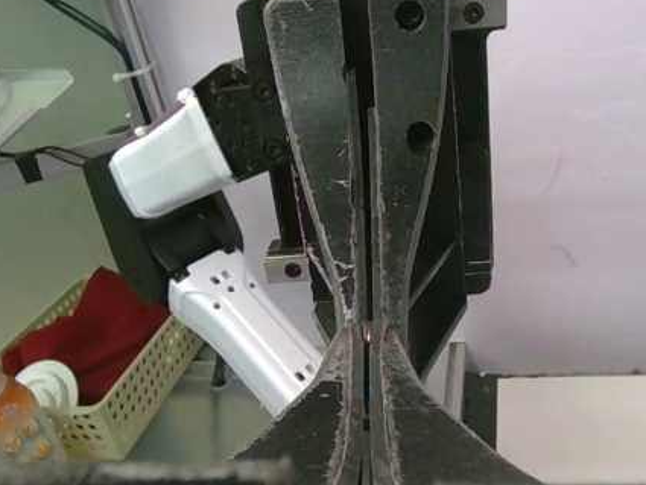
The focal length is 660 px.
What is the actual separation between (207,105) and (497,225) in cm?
42.9

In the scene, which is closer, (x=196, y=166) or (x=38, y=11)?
(x=196, y=166)

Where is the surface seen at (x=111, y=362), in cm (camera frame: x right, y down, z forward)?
(-25.8, 14.9, 82.3)

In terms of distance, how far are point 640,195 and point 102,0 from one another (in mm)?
564

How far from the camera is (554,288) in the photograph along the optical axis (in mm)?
717

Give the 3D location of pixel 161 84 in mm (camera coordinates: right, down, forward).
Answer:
(-169, -167, 716)

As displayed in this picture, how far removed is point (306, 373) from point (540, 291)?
35.2cm

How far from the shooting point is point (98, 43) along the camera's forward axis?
0.733 m

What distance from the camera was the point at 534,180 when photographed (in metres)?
0.666

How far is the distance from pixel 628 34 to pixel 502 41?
0.370ft

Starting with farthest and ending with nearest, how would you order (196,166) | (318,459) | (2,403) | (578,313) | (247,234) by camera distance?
(247,234)
(578,313)
(2,403)
(196,166)
(318,459)

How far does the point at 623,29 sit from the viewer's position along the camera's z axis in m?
0.579

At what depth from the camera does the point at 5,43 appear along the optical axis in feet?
2.621

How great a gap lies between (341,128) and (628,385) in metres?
0.609

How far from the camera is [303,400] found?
0.100m

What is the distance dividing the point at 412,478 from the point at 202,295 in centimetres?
44.9

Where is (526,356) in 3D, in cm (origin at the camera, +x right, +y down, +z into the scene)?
(24.6, 13.8, 76.8)

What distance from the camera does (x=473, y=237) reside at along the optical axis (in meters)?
0.207

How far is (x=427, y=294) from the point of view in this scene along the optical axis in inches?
7.45

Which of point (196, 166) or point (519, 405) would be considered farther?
point (519, 405)

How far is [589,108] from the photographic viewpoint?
24.35 inches

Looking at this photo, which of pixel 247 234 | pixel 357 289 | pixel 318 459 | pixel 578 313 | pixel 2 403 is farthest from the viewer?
pixel 247 234

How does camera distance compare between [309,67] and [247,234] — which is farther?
[247,234]
